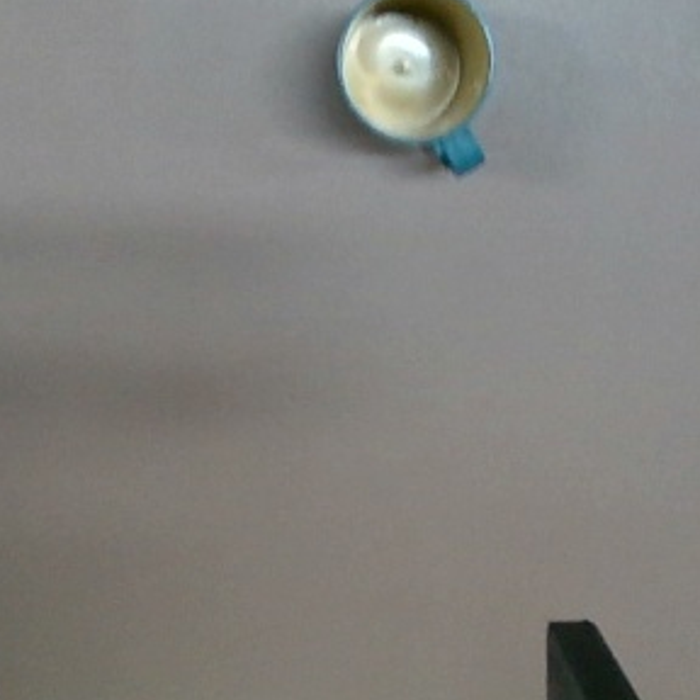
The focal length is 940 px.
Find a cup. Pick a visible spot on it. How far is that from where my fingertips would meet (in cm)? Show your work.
Where the fingertips would meet: at (274, 638), depth ≈ 16.4 cm
Cup: at (414, 59), depth ≈ 56.5 cm
Forward = object depth - fingertip depth = 56.5 - 16.4 = 40.1 cm
Right of the fingertips ≈ 5.7 cm
Down from the fingertips ≈ -20.1 cm
Total distance = √(forward² + right² + down²) = √(40.1² + 5.7² + (-20.1)²) = 45.2 cm
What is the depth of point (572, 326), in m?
0.605
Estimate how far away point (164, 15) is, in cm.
56.7
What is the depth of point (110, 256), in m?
0.595
